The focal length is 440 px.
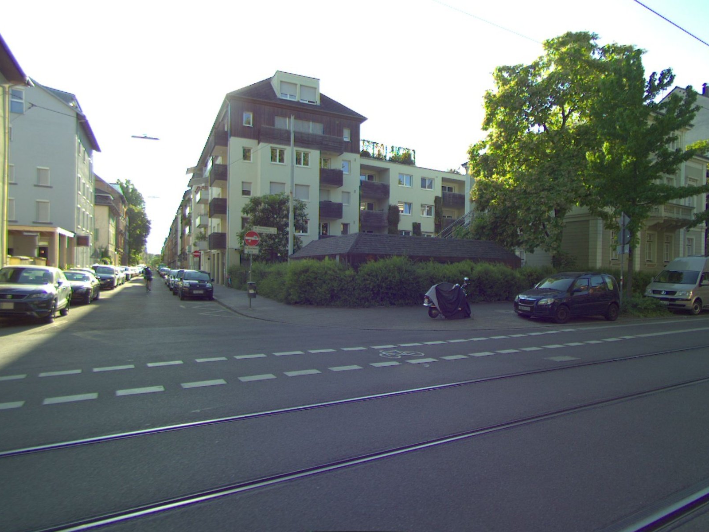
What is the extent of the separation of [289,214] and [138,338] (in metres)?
17.0

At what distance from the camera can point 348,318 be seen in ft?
44.0

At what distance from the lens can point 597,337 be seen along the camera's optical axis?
398 inches

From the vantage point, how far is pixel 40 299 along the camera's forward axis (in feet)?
39.8

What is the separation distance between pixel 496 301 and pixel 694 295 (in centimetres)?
864

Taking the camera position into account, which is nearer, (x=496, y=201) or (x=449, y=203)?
(x=496, y=201)

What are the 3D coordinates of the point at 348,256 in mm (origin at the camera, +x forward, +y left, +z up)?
(17614, 252, 361)

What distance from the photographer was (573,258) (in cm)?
2743

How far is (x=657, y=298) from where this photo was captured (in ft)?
59.8

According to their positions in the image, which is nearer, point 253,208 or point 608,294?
point 608,294

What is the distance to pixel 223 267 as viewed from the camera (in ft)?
124

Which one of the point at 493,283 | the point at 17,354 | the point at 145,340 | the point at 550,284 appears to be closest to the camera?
the point at 17,354

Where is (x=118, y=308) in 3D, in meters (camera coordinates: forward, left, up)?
(14.60, 7.89, -1.38)

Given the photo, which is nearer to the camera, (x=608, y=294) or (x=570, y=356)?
(x=570, y=356)

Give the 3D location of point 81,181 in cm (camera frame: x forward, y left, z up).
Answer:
(4217, 2631, 781)

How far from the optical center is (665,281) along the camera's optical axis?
60.2ft

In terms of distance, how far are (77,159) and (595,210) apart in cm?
4179

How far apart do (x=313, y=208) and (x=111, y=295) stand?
64.7 feet

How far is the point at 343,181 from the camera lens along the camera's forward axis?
133 ft

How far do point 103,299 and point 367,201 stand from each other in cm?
3237

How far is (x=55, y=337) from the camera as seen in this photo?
28.6 ft

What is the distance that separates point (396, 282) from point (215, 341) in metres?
9.44

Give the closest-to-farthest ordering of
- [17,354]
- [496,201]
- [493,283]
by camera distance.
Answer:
[17,354], [493,283], [496,201]
